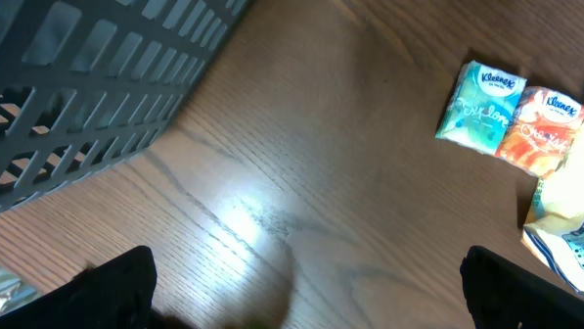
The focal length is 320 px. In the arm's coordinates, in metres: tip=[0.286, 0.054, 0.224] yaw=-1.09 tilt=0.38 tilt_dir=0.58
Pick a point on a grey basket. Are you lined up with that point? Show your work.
Grey basket: at (106, 41)
Spot straight below the gripper: (313, 168)
Offset right in the picture ≈ -0.099 m
Offset up in the picture ≈ 0.082 m
Picture right, in the arm's axes = (cos(yaw), sin(yaw)) = (cos(-1.09), sin(-1.09)) = (0.462, -0.887)
Picture up, in the arm's axes = (-sin(yaw), cos(yaw)) = (0.887, 0.462)
Move = offset right × picture right + offset up × picture up = -0.099 × (0.462, -0.887) + 0.082 × (0.887, 0.462) = (0.027, 0.126) m
Target = tip + move = (0.286, 0.054) + (0.027, 0.126) = (0.313, 0.180) m
Distance to move = √(0.027² + 0.126²) = 0.129 m
Lined up (within 0.02 m)? 0.129 ≥ 0.02, so no
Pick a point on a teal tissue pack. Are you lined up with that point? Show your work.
Teal tissue pack: at (489, 88)
Spot straight below the gripper: (313, 168)
Offset right in the picture ≈ 0.157 m
Offset up in the picture ≈ 0.078 m
Picture right, in the arm's axes = (cos(yaw), sin(yaw)) = (cos(-1.09), sin(-1.09)) = (0.462, -0.887)
Picture up, in the arm's axes = (-sin(yaw), cos(yaw)) = (0.887, 0.462)
Move = offset right × picture right + offset up × picture up = 0.157 × (0.462, -0.887) + 0.078 × (0.887, 0.462) = (0.142, -0.103) m
Target = tip + move = (0.286, 0.054) + (0.142, -0.103) = (0.428, -0.049) m
Distance to move = √(0.142² + (-0.103)²) = 0.175 m
Lined up (within 0.02 m)? 0.175 ≥ 0.02, so no
